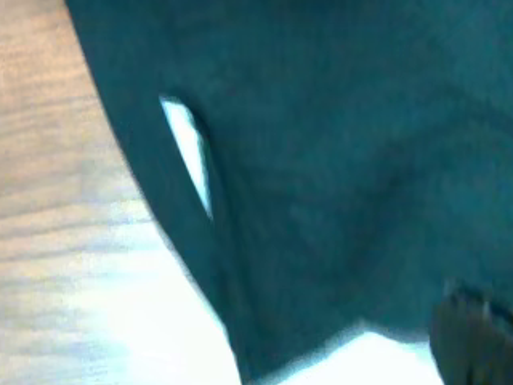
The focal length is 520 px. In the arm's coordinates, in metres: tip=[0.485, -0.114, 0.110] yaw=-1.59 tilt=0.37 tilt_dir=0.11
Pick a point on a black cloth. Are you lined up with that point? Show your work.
Black cloth: at (403, 2)
Spot straight below the gripper: (200, 185)
Offset right in the image ~ 0.079 m
Offset up in the image ~ 0.075 m
Image right, in the arm's axes = (cos(yaw), sin(yaw)) = (cos(-1.59), sin(-1.59)) = (-0.019, -1.000)
Image up, in the arm's axes = (-sin(yaw), cos(yaw)) = (1.000, -0.019)
Move = offset right * image right + offset up * image up = 0.079 * (-0.019, -1.000) + 0.075 * (1.000, -0.019) = (0.073, -0.080) m
New position = tip + move = (0.485, -0.114) + (0.073, -0.080) = (0.558, -0.194) m
Length of the move = sqrt(0.073**2 + (-0.080)**2) = 0.108 m
Lined up (within 0.02 m)? 0.108 >= 0.02, so no
